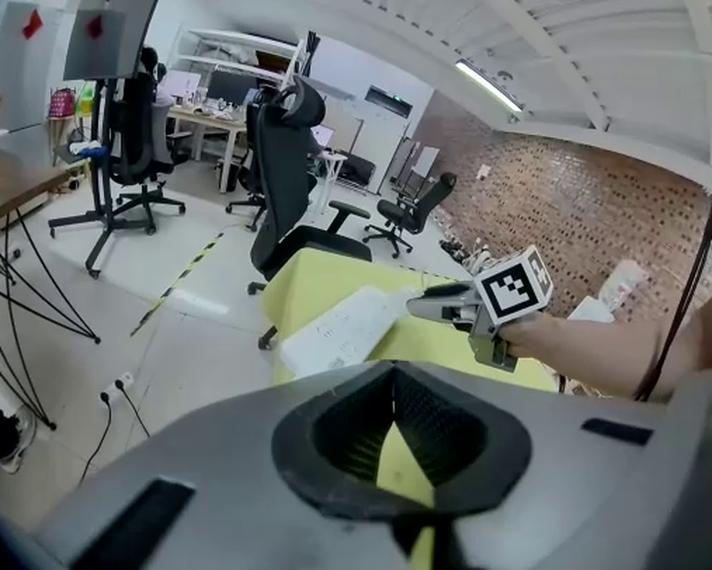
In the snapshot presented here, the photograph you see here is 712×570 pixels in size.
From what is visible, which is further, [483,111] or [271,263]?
[483,111]

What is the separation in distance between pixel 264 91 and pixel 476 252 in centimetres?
322.7

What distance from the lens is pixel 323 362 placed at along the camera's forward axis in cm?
26.0

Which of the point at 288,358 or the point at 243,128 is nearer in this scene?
the point at 288,358

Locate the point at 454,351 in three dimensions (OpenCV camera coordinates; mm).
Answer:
(192, 139, 392)

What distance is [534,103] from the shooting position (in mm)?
1863

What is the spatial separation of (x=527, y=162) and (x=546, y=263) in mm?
1733

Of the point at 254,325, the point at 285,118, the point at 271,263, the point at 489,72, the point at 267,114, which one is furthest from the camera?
the point at 489,72

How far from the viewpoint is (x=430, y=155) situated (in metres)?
4.78

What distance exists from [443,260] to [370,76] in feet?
20.25

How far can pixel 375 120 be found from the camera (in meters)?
3.53

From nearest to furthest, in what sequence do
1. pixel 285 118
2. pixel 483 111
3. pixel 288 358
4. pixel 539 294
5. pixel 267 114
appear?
pixel 539 294 → pixel 288 358 → pixel 267 114 → pixel 285 118 → pixel 483 111

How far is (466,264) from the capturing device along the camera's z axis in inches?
114.18

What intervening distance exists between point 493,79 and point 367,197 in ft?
10.05

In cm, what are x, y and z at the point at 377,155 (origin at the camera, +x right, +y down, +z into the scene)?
(37.8, -272.6, 394.8)

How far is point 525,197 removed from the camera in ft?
7.63

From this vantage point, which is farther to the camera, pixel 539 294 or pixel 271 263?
pixel 271 263

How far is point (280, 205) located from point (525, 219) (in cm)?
315.2

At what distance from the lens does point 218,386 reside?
84.2cm

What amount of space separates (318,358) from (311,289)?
16.4cm

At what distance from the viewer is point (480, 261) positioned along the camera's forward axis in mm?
2685

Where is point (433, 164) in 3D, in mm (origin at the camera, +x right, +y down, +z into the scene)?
(2110, -3380, 5108)

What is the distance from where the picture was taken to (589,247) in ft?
4.77
